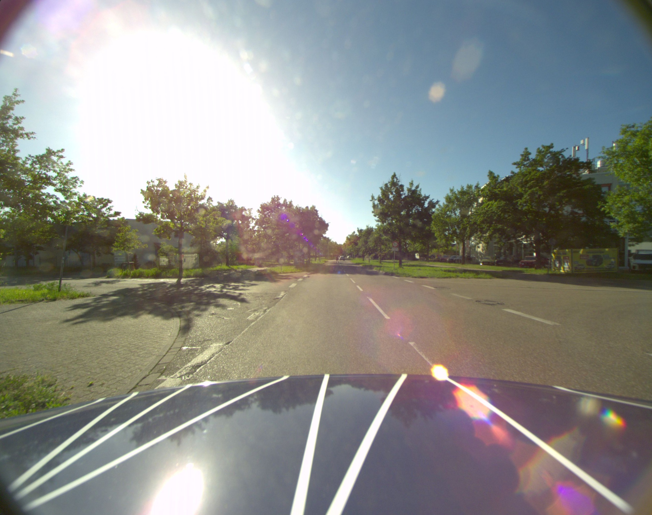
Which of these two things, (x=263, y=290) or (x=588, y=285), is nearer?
(x=263, y=290)

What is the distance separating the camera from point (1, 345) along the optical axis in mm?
4446

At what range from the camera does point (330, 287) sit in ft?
39.6

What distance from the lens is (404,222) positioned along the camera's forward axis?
25.9 meters

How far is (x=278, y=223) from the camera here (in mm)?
34629

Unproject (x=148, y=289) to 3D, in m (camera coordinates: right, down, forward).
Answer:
(-9.67, 1.58, 12.37)

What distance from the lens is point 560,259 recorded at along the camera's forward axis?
18106mm

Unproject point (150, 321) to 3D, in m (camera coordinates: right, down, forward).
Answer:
(-4.92, 1.69, 6.36)

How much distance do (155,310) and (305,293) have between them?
5.45 meters

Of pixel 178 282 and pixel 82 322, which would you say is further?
pixel 178 282

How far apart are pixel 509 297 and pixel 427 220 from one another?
15.4 metres

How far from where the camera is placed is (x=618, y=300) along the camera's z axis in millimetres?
8925

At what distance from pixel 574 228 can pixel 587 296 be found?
475 inches

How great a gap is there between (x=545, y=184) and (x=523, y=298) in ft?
48.0

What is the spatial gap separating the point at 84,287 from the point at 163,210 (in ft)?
21.6

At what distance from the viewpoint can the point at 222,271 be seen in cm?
2247

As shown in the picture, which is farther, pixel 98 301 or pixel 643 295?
pixel 643 295

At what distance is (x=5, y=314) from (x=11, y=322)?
4.53ft

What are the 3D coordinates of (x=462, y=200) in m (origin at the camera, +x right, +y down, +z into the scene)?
(18.86, -8.29, 32.03)

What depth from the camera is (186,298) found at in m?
9.52

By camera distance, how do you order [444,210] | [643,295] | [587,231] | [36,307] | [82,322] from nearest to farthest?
[82,322]
[36,307]
[643,295]
[587,231]
[444,210]

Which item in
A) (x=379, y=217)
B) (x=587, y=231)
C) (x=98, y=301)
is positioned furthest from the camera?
(x=379, y=217)

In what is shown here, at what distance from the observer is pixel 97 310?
7596mm
